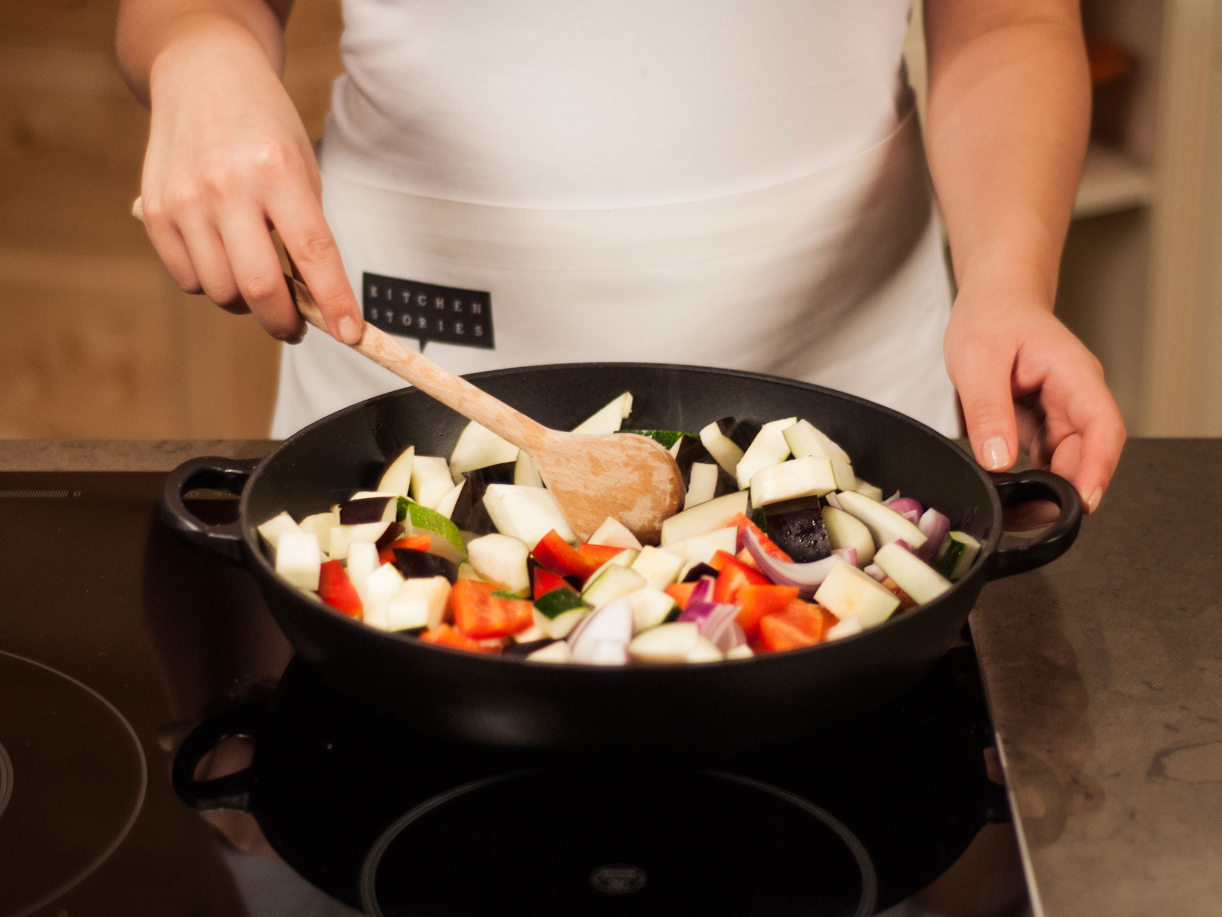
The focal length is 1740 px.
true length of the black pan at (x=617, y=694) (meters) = 0.339
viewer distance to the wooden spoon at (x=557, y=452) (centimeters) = 82.5
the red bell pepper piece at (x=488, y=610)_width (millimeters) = 23
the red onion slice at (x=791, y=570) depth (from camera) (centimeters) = 75.4
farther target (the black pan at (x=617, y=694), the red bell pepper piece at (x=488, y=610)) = red bell pepper piece
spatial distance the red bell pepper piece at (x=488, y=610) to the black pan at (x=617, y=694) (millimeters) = 118
